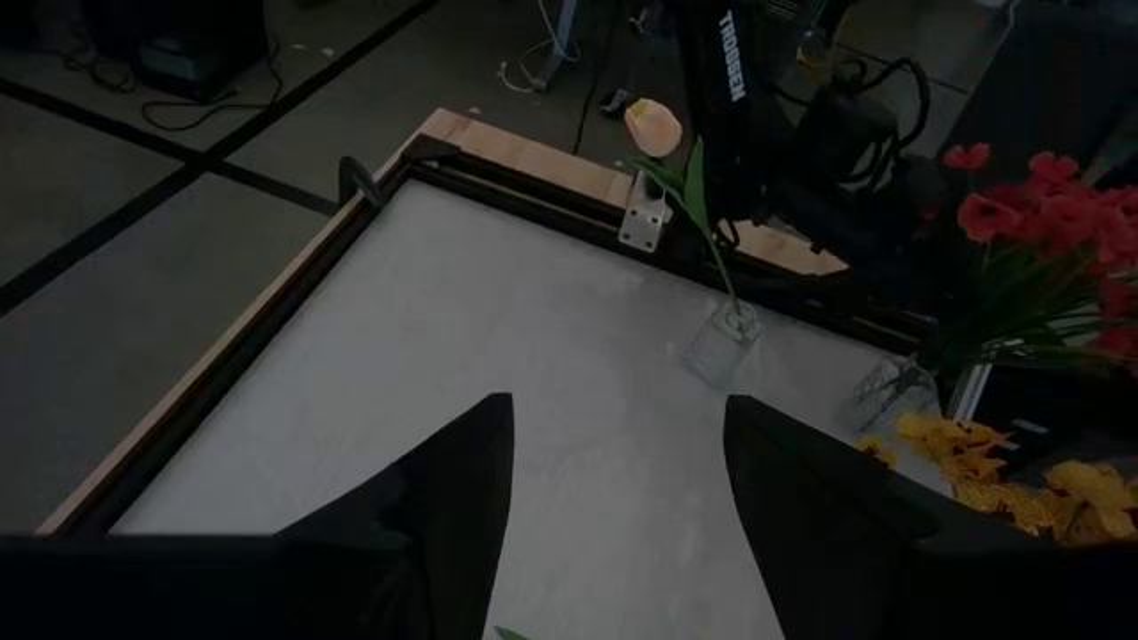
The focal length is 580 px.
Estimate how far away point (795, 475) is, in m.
0.079
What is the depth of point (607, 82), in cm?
288.1
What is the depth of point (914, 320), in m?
0.766
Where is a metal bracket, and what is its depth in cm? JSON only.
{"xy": [649, 212], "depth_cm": 77.2}
